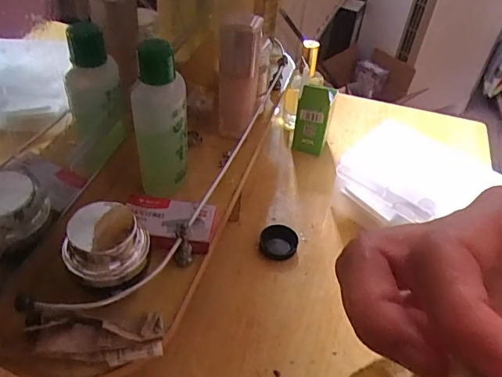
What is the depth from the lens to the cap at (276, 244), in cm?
46.6
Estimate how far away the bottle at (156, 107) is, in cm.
32.9
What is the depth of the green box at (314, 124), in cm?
55.3
